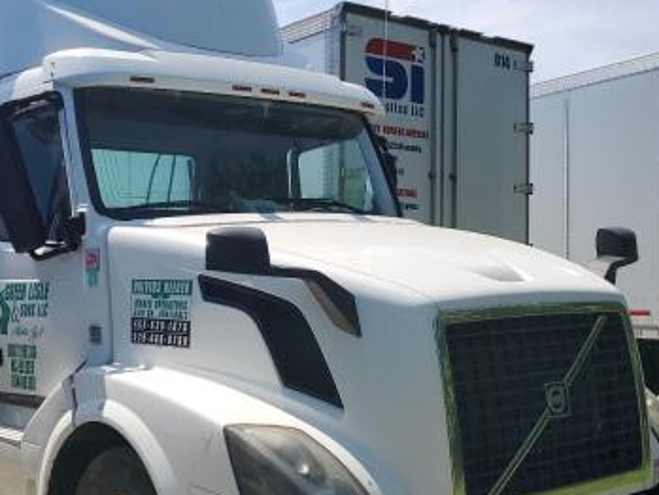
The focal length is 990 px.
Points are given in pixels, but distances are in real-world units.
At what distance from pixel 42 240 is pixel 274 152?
1239 mm

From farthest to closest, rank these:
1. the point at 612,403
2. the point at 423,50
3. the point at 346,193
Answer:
the point at 423,50 → the point at 346,193 → the point at 612,403

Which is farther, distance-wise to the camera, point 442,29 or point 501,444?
point 442,29

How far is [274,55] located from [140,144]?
1.44 m

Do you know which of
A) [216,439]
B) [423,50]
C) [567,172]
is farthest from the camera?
[567,172]

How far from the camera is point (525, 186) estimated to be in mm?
9526

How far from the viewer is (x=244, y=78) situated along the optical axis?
494 cm

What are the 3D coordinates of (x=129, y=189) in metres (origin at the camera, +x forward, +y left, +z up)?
(4.56, 0.93, 0.27)

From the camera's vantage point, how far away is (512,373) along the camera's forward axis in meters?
3.70

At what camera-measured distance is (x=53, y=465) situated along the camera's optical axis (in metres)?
4.24

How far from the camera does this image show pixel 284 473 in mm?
3249

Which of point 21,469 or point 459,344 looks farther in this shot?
point 21,469

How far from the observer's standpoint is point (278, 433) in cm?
335

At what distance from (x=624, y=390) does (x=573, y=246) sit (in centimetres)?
766

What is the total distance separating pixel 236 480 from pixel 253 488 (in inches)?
2.9

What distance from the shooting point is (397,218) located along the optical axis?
17.3ft

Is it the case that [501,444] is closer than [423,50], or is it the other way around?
[501,444]

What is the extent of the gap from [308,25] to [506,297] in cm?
485

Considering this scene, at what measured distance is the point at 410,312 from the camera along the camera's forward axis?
11.5 ft

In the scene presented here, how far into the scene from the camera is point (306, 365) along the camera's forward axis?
3595 mm

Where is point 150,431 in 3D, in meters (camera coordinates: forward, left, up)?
(3.69, 0.68, -0.70)

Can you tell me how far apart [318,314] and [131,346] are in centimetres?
106

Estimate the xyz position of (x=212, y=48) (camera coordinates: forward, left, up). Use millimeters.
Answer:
(5514, 652, 1101)
